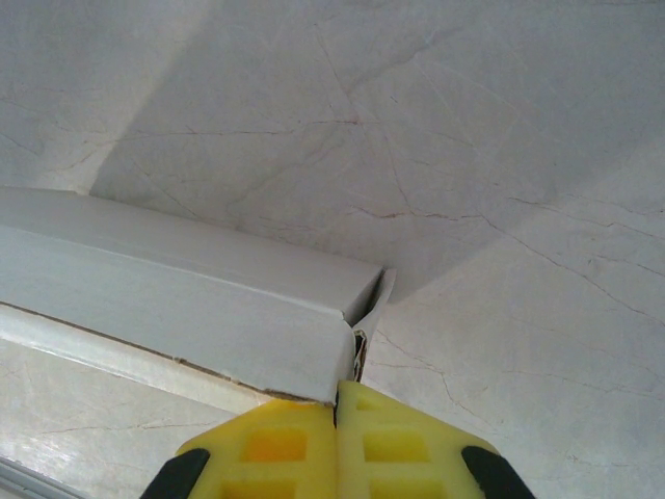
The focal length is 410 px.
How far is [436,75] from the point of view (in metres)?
0.209

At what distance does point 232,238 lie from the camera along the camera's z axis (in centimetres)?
21.9

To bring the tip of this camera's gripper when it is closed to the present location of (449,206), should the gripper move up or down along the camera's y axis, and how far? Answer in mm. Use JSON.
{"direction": "up", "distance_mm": 58}

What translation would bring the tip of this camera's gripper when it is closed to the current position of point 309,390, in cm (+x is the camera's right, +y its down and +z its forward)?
(-0.5, -0.6, -0.8)

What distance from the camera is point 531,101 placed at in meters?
0.201

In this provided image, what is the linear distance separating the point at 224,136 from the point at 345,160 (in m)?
0.073

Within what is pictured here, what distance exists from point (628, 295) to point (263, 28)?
0.236 meters

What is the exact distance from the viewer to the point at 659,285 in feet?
0.640

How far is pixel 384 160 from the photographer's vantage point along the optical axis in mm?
218

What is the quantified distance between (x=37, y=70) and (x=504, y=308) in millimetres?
318

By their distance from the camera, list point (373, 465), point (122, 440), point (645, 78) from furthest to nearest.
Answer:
point (122, 440) > point (645, 78) > point (373, 465)

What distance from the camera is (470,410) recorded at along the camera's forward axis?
0.219 metres

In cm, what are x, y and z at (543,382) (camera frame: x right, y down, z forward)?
(11.2, 6.8, 21.0)

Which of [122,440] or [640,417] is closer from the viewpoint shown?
[640,417]

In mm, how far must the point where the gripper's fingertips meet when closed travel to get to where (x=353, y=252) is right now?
138

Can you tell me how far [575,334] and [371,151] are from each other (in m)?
0.140

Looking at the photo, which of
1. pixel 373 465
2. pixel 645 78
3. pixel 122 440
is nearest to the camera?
pixel 373 465

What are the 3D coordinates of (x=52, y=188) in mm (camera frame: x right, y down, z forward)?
(-180, -41, 264)

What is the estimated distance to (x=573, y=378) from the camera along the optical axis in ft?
0.678

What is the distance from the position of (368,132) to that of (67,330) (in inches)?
6.59

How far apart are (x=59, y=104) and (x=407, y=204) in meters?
0.229

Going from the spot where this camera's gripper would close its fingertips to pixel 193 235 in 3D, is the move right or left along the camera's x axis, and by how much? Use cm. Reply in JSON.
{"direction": "left", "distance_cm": 6.8}

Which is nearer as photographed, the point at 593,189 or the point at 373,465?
the point at 373,465

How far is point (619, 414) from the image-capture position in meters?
0.203

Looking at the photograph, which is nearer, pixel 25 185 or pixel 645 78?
pixel 645 78

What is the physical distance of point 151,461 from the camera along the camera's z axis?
0.869 ft

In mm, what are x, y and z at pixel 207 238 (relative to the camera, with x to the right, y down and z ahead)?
(-60, -6, 204)
